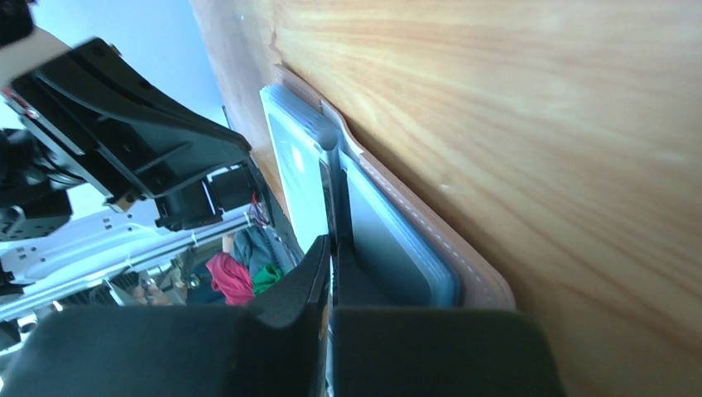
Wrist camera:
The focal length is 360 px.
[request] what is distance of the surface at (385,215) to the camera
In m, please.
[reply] approximately 0.097 m
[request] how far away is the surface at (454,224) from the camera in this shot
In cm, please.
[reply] approximately 8.3 cm
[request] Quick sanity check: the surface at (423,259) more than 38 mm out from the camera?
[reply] yes
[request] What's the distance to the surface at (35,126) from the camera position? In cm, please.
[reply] approximately 21.3 cm
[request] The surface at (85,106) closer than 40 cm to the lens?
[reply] yes
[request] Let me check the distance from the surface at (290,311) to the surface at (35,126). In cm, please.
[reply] approximately 23.5 cm
